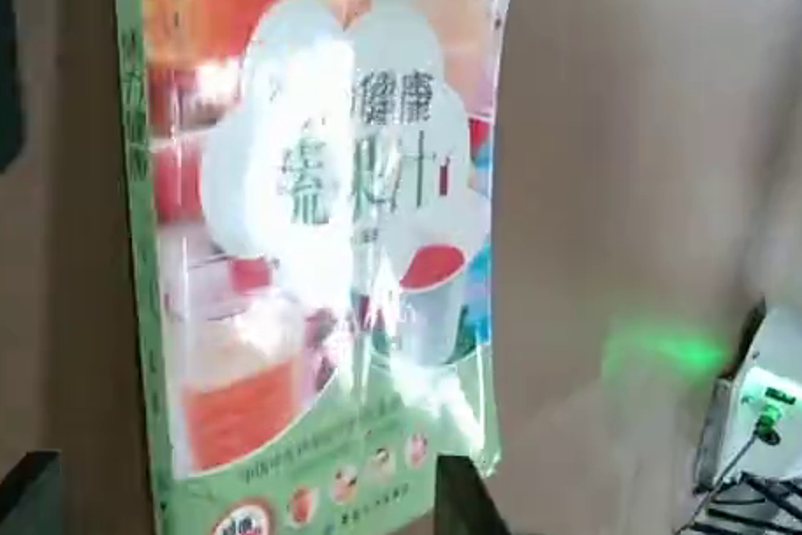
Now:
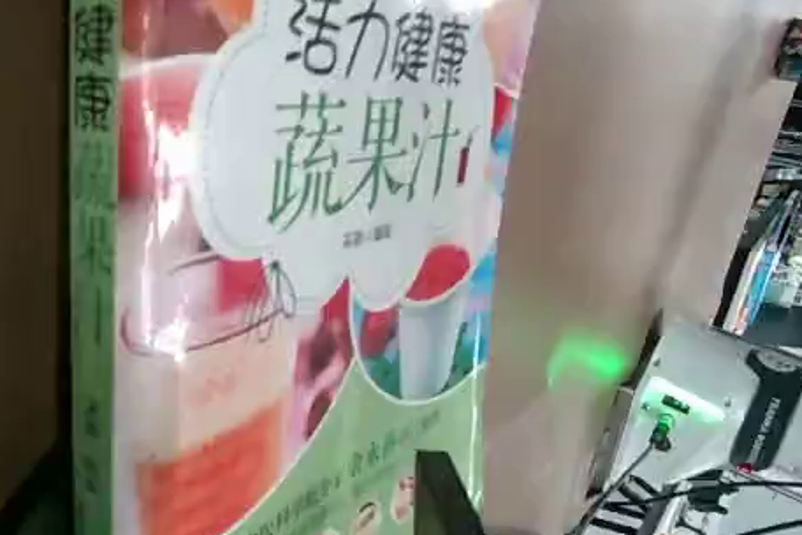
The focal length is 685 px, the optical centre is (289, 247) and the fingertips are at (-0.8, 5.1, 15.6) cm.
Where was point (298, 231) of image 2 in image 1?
[292, 237]
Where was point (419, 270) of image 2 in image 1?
[410, 264]
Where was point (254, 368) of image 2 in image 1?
[267, 335]
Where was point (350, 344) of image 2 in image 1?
[351, 321]
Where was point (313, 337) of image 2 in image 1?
[316, 314]
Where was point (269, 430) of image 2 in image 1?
[285, 380]
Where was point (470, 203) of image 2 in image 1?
[456, 209]
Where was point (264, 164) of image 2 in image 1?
[259, 193]
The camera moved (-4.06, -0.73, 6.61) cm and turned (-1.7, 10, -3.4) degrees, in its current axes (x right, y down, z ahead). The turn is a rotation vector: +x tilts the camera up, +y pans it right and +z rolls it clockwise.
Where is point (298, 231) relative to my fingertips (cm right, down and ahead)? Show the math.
Match in image 1: (292, 237)
Lens distortion: small
Corrected for the turn = (292, 237) rotated by (1.7, -10, 3.4) degrees = (173, 213)
Shift in x = 173 - 298 = -125 px
Pixels from centre = 173 - 289 = -116 px
Depth = (focal length × move right - pixels from centre × move ahead) / shift = (685 × (-4.06) - (-116) × 6.61) / (-125) = (-2781.1 - (-766.76)) / (-125) = -2014.34 / (-125) = 16.1 cm
Right of the camera = (x - centre x) × depth / focal length = (298 - 289) × 16.1 / 685 = 0.2 cm
Down from the camera = (y - centre y) × depth / focal length = (231 - 247) × 16.1 / 685 = -0.4 cm
Offset = (right, down, depth) - fingertips = (0.2, -0.4, 16.1) - (-0.8, 5.1, 15.6) = (1.0, -5.5, 0.5) cm
Between the fingers? no
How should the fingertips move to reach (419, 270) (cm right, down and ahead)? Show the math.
Match in image 1: (410, 264)
Lens distortion: small
Corrected for the turn = (410, 264) rotated by (1.7, -10, 3.4) degrees = (289, 247)
Shift in x = 289 - 419 = -130 px
Pixels from centre = 289 - 289 = 0 px
Depth = (focal length × move right - pixels from centre × move ahead) / shift = (685 × (-4.06) - 0 × 6.61) / (-130) = (-2781.1 - 0) / (-130) = -2781.1 / (-130) = 21.4 cm
Right of the camera = (x - centre x) × depth / focal length = (419 - 289) × 21.4 / 685 = 4.1 cm
Down from the camera = (y - centre y) × depth / focal length = (270 - 247) × 21.4 / 685 = 0.7 cm
Offset = (right, down, depth) - fingertips = (4.1, 0.7, 21.4) - (-0.8, 5.1, 15.6) = (4.9, -4.4, 5.8) cm
Between the fingers? no
